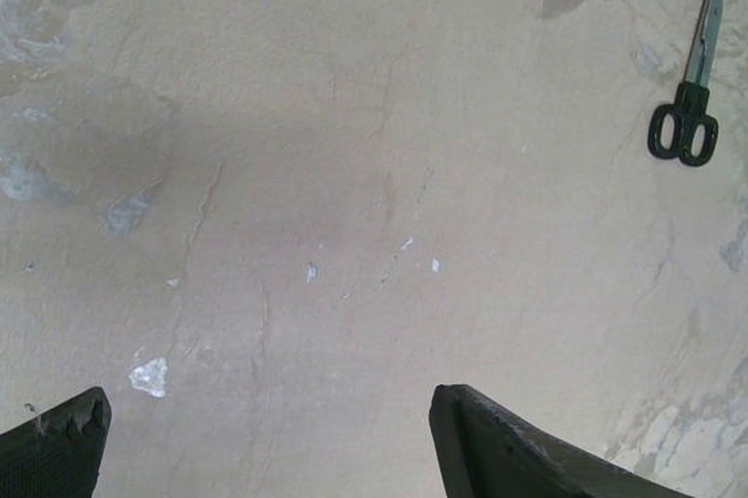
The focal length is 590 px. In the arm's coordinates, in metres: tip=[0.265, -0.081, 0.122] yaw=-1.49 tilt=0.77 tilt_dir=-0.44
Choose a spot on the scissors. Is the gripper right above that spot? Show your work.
Scissors: at (684, 110)
Where the gripper would land: (175, 313)
Gap right in the image ≈ 0.317 m
Gap up in the image ≈ 0.105 m
Image right, in the arm's axes = (cos(yaw), sin(yaw)) = (cos(-1.49), sin(-1.49)) = (0.081, -0.997)
Image up, in the arm's axes = (-sin(yaw), cos(yaw)) = (0.997, 0.081)
Move = gap right × image right + gap up × image up = 0.317 × (0.081, -0.997) + 0.105 × (0.997, 0.081) = (0.130, -0.308) m
New position = tip + move = (0.265, -0.081) + (0.130, -0.308) = (0.395, -0.389) m
Distance to move = √(0.130² + (-0.308)²) = 0.334 m
Lined up (within 0.02 m)? 0.334 ≥ 0.02, so no
